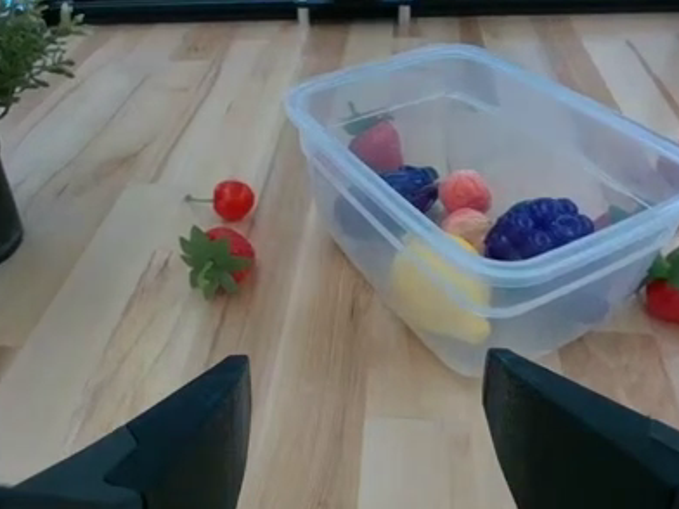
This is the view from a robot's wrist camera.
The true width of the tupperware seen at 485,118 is 0.17 meters.
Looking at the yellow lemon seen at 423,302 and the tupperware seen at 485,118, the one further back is the tupperware.
